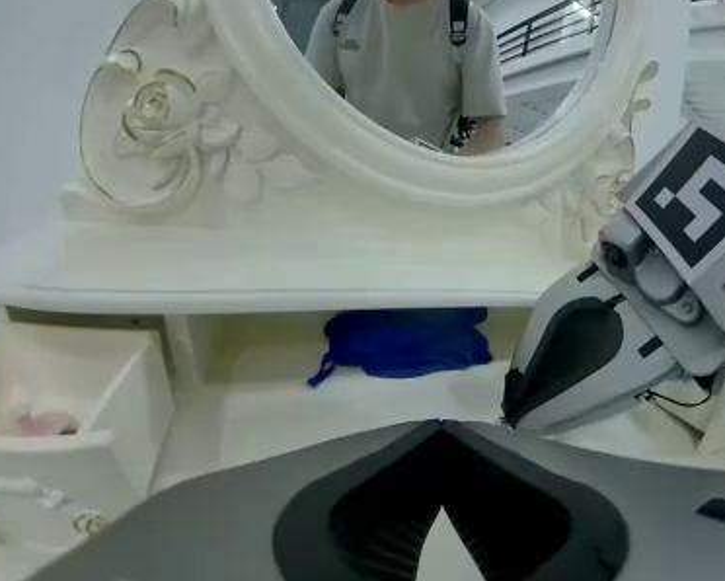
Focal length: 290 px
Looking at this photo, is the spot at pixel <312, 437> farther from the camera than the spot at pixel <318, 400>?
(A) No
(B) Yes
(A)
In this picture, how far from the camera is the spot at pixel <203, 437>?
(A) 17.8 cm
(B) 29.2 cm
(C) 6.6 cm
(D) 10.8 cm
(A)
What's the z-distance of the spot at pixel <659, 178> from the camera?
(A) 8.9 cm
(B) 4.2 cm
(A)
